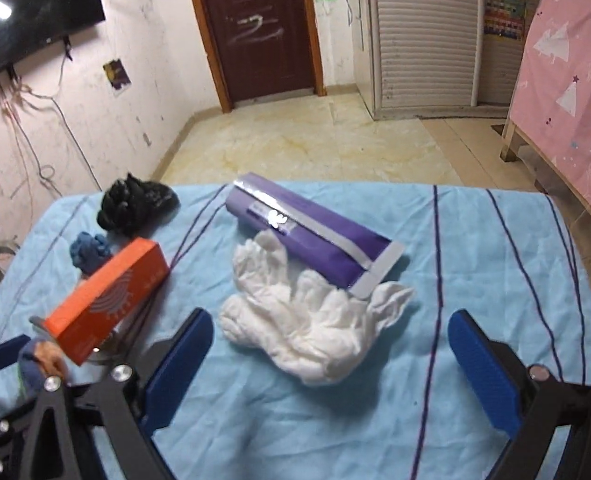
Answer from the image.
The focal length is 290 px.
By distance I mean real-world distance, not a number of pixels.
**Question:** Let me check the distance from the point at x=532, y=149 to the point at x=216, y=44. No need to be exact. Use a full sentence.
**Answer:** The distance of the point at x=532, y=149 from the point at x=216, y=44 is about 2356 millimeters.

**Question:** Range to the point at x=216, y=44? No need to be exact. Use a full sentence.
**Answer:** Measured from the camera, the point at x=216, y=44 is 1898 millimeters away.

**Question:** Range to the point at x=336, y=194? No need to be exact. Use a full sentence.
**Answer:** As far as I can tell, the point at x=336, y=194 is 193 millimeters from the camera.

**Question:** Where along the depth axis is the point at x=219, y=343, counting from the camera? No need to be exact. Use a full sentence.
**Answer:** In this image, the depth of the point at x=219, y=343 is roughly 140 millimeters.

